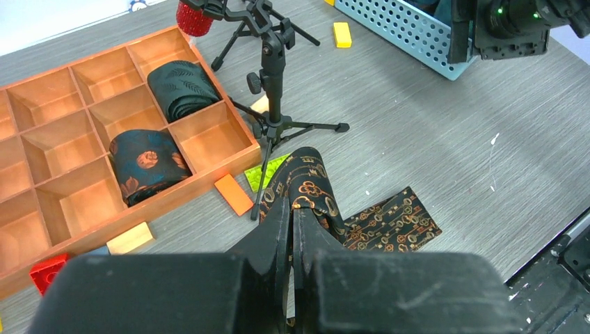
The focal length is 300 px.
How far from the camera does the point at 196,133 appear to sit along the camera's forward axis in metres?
0.438

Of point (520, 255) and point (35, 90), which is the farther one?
point (35, 90)

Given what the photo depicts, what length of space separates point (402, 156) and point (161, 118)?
36.8 cm

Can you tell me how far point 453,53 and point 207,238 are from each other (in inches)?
16.14

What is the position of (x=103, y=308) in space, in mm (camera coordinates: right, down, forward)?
(-20, 14, 31)

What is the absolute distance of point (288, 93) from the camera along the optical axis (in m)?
0.488

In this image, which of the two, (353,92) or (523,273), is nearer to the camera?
(523,273)

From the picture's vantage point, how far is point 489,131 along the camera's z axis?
480mm

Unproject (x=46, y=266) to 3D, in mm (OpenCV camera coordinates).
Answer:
(-256, 102, 307)

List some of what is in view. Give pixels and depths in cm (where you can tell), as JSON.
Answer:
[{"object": "short tripod", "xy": [270, 77], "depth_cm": 30.3}, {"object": "black tie", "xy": [309, 181]}]

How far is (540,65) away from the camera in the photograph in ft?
1.803

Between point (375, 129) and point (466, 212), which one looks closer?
point (466, 212)

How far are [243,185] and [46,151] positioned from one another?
28.0cm

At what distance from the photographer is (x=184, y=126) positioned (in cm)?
41.2

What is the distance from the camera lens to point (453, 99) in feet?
1.653

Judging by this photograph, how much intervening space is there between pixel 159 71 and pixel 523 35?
447 mm

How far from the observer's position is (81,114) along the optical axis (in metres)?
0.404

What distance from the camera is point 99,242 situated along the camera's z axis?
0.354m
